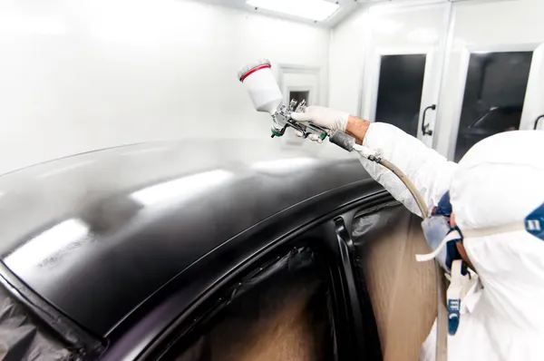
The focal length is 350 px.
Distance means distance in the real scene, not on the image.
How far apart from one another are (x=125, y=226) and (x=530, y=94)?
212cm

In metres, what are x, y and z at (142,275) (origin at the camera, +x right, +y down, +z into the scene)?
(-0.27, 0.20, 0.74)

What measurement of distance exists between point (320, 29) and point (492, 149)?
1.64 meters

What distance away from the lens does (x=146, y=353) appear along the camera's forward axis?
60 centimetres

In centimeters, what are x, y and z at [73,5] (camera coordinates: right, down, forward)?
(-63, -56, 111)

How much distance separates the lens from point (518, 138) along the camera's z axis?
0.68 meters

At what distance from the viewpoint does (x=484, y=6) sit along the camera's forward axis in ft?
6.23

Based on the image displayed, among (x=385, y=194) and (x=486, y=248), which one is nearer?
(x=486, y=248)

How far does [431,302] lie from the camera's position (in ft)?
3.71

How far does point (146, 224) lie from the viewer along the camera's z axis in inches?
34.9

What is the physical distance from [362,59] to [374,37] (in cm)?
15

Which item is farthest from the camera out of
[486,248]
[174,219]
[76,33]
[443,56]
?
[443,56]

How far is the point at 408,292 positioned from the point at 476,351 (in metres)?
0.42

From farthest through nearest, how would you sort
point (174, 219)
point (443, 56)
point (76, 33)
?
point (443, 56), point (76, 33), point (174, 219)

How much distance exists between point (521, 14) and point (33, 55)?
87.0 inches

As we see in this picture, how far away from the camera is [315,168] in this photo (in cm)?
139

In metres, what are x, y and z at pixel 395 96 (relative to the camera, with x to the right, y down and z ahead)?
(0.84, -0.57, 2.36)

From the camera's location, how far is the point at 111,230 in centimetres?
85

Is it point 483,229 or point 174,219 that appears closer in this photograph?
point 483,229

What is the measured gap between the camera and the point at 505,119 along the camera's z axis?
2043 mm

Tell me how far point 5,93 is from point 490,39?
2.25 metres

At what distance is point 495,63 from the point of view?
1974 mm

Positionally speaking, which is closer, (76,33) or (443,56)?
(76,33)
